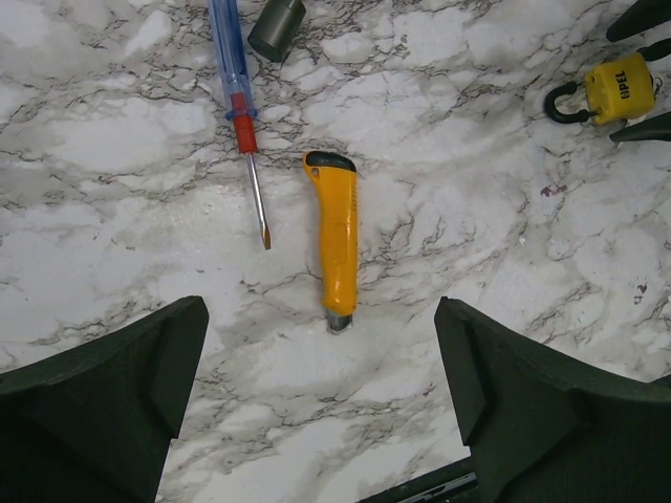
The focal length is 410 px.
- Is the orange utility knife at 331,172 still farther away than 80 mm along the line the tool tip is pointing? Return a boolean.
= True
- How far must the end effector move forward until its tips are level with the screwdriver at 224,20 (millimetres)? Digits only.
= 227
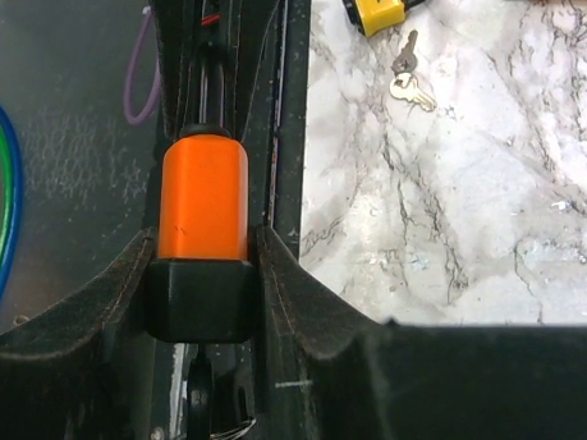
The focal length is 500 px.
- Is the key at 403,88 still farther away than 170 mm along the line the tool tip is pointing? Return a boolean.
= True
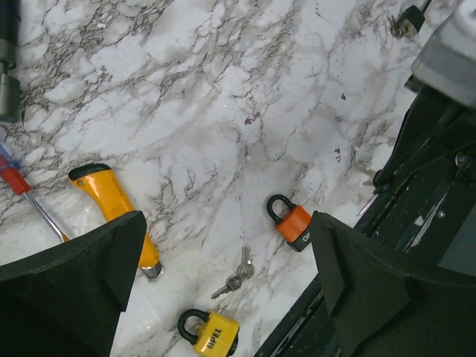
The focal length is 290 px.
- Is the key at 245,271 still farther away than 34 mm along the line the tool tip is pointing? Return a boolean.
= True
